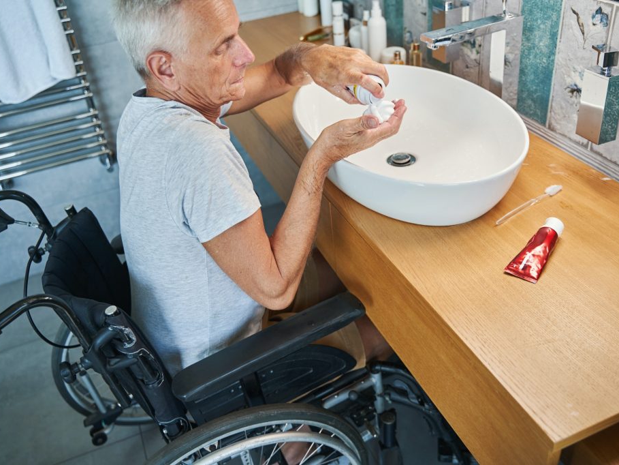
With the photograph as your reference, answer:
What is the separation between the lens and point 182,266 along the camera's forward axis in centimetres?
118

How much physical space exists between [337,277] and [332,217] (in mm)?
300

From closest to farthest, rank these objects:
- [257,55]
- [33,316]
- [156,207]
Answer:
[156,207] → [257,55] → [33,316]

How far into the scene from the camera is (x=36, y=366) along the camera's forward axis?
2.20 m

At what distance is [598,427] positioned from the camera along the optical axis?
78 cm

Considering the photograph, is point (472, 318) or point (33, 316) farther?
point (33, 316)

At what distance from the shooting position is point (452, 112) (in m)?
1.43

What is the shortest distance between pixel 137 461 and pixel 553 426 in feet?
4.67

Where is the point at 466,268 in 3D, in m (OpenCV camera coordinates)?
(0.28, 0.06, 1.04)

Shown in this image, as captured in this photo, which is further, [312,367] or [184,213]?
[312,367]

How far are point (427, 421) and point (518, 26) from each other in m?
1.05

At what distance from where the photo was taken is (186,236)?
1135 millimetres

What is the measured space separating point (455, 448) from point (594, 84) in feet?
3.17

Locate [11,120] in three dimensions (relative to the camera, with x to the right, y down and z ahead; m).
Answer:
(-1.18, -0.45, 2.31)

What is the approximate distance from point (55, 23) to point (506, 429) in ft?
6.47

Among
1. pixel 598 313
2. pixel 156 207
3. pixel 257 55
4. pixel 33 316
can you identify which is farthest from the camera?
pixel 33 316

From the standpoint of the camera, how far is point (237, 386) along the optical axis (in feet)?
3.86

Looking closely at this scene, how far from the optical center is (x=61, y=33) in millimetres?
2091

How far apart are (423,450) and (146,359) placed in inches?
37.8

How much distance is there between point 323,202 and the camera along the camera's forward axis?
1.35 metres

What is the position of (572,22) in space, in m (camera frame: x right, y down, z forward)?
(0.54, -0.43, 1.20)

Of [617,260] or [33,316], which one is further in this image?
[33,316]

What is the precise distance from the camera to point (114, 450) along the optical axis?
1.86 meters
